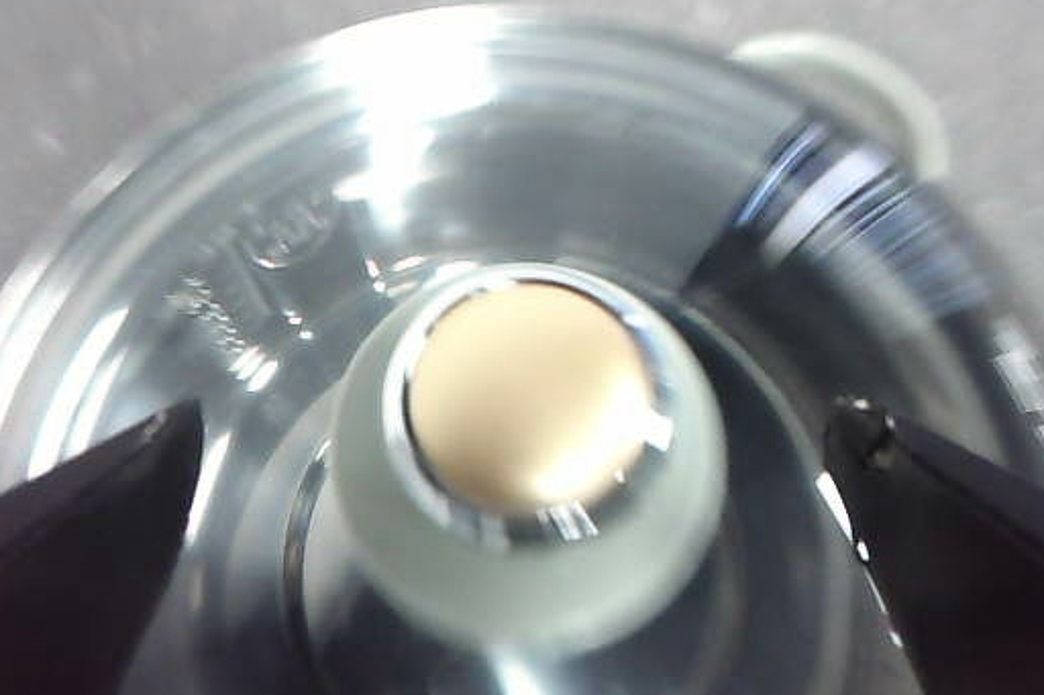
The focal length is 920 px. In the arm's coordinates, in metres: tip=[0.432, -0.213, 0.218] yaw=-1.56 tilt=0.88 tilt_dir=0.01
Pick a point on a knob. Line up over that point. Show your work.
Knob: at (535, 451)
Going straight down, the gripper lands at: (519, 455)
Gap right in the image ≈ 0.002 m
Gap up in the image ≈ 0.001 m
Image right, in the arm's axes = (cos(yaw), sin(yaw)) = (cos(-1.56), sin(-1.56)) = (0.011, -1.000)
Image up, in the arm's axes = (-sin(yaw), cos(yaw)) = (1.000, 0.011)
Move = gap right × image right + gap up × image up = 0.002 × (0.011, -1.000) + 0.001 × (1.000, 0.011) = (0.001, -0.002) m
New position = tip + move = (0.432, -0.213) + (0.001, -0.002) = (0.433, -0.215) m
Distance to move = √(0.001² + (-0.002)²) = 0.002 m
Lined up already (within 0.02 m)? 0.002 < 0.02, so yes
